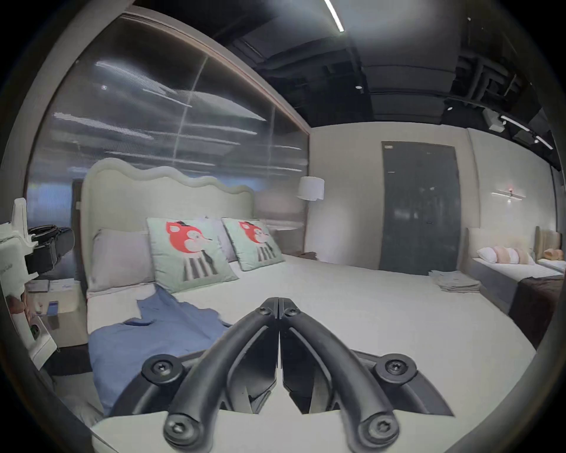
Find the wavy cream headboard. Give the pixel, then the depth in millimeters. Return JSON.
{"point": [166, 187], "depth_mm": 953}
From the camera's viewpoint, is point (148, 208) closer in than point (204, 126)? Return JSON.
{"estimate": true}
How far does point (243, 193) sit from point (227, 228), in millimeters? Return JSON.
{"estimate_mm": 608}
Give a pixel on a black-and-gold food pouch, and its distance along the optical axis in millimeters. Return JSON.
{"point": null, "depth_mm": null}
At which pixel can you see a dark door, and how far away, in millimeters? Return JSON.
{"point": [420, 208], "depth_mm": 2070}
